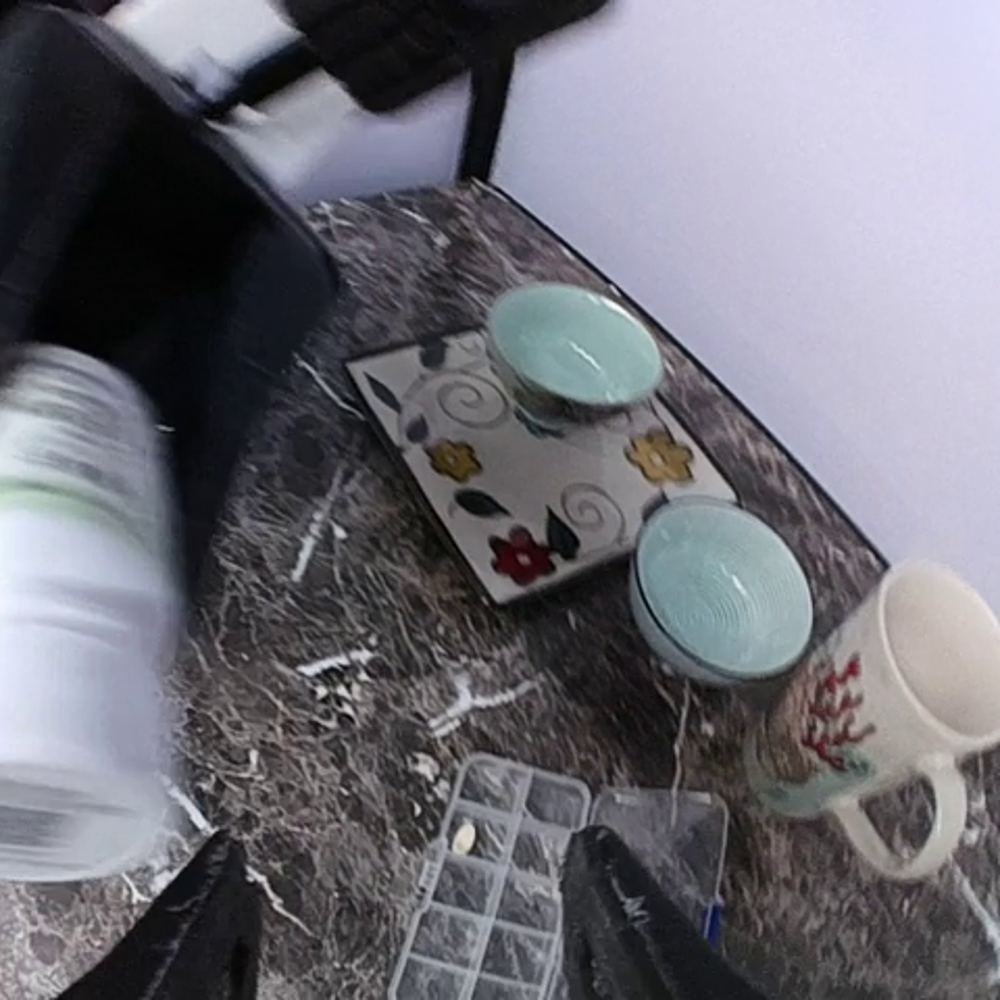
end effector approach distance the flowered placemat near (538, 505) ... 12.8 in
jaw alignment to the white bottle near (15, 751) ... left: 1.0 in; up: 2.1 in
left or right from the jaws to the flowered placemat near (538, 505) ... right
